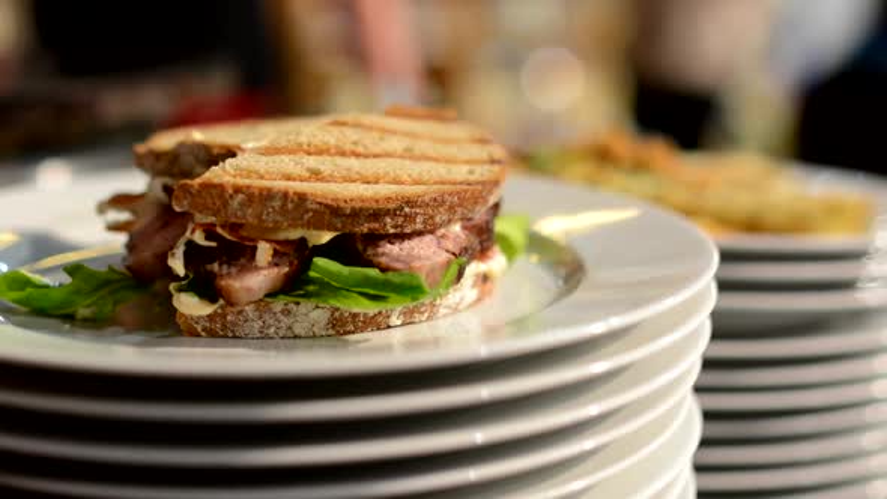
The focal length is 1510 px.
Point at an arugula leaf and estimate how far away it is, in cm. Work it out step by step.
Position in the image: (364, 286)
Edges: (266, 296), (454, 281)
Size in the image = √((454 − 266)² + (296 − 281)²) = 189 px
True size ≈ 6.0 cm
Depth = focal length × true size / size in the image = 1510 × 6.0 / 189 = 47.9 cm
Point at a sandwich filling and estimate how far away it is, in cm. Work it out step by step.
Position in the image: (281, 253)
Edges: (128, 250), (495, 256)
Size in the image = √((495 − 128)² + (256 − 250)²) = 367 px
True size ≈ 11.8 cm
Depth = focal length × true size / size in the image = 1510 × 11.8 / 367 = 48.6 cm
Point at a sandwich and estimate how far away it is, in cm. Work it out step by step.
Position in the image: (317, 223)
Edges: (113, 229), (498, 208)
Size in the image = √((498 − 113)² + (229 − 208)²) = 386 px
True size ≈ 12.5 cm
Depth = focal length × true size / size in the image = 1510 × 12.5 / 386 = 48.9 cm
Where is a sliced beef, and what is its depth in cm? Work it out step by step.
Position in the image: (430, 247)
Edges: (364, 257), (492, 235)
Size in the image = √((492 − 364)² + (257 − 235)²) = 130 px
True size ≈ 4.3 cm
Depth = focal length × true size / size in the image = 1510 × 4.3 / 130 = 49.9 cm
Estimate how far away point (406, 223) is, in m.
0.490
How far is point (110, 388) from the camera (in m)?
0.396
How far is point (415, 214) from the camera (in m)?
0.491
